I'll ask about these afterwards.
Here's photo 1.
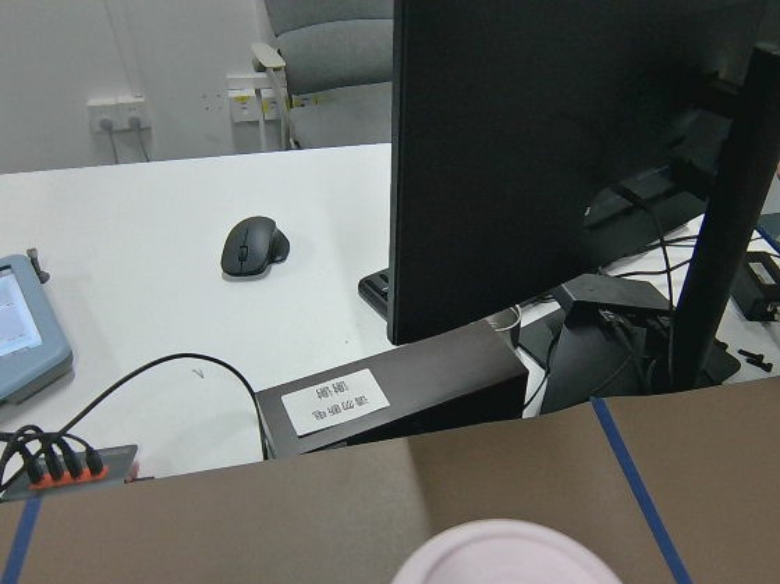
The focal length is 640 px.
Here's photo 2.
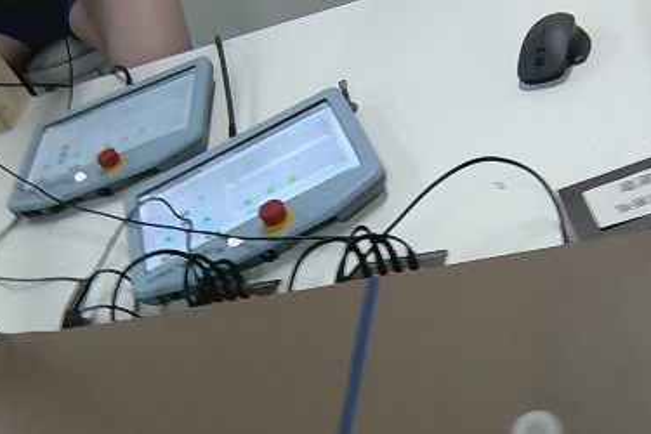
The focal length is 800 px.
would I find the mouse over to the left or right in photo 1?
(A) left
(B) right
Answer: (A)
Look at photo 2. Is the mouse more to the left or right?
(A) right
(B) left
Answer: (A)
